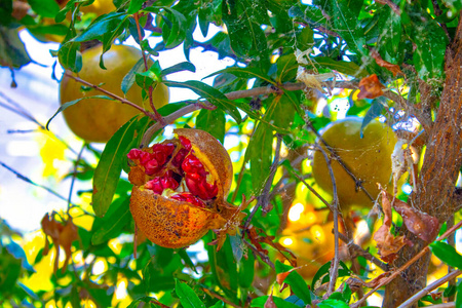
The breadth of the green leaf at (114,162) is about 1.8 centimetres.
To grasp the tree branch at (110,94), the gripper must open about 0.3 centimetres.
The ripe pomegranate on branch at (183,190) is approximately 8.3 centimetres in width.
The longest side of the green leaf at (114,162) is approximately 8.3 centimetres.
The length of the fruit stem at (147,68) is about 8.3 centimetres.
